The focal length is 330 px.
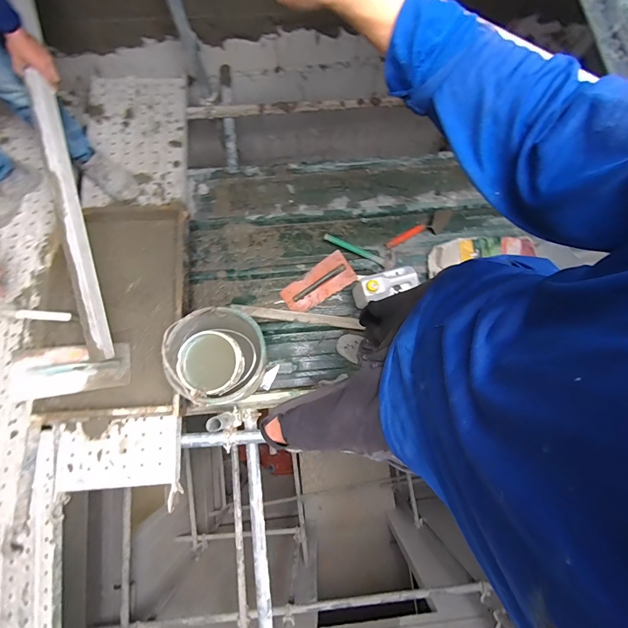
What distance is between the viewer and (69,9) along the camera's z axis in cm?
140.7

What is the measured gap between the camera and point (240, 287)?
1.434m

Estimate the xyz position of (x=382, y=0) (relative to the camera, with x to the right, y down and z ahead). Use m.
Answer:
(0.061, -0.279, 0.292)

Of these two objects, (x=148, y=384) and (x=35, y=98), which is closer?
(x=35, y=98)

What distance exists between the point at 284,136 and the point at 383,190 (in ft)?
3.629

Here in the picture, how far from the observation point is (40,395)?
3.588 feet

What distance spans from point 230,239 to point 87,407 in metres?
0.848

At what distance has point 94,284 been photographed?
3.177ft

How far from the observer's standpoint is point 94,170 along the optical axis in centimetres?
131.7

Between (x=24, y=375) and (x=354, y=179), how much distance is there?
1.521 m

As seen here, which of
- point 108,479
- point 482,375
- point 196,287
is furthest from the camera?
point 196,287

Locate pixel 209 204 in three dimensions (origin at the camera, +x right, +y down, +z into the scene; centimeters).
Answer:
(-49.0, -51.0, 153.3)

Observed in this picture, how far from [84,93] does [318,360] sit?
5.421 ft

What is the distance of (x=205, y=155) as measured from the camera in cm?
223.9

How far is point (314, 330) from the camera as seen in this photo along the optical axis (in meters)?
1.398

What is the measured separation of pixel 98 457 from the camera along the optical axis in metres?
1.157

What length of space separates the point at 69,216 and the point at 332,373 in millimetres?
1050

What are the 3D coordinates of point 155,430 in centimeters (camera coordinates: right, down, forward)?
(-57.1, 42.0, 118.0)

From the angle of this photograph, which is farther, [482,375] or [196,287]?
[196,287]

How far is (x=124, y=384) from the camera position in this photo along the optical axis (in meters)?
1.162

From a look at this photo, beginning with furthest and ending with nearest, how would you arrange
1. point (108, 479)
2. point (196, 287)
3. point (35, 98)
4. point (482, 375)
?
1. point (196, 287)
2. point (108, 479)
3. point (35, 98)
4. point (482, 375)

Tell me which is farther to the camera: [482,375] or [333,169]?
[333,169]

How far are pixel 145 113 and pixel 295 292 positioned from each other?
3.554 ft
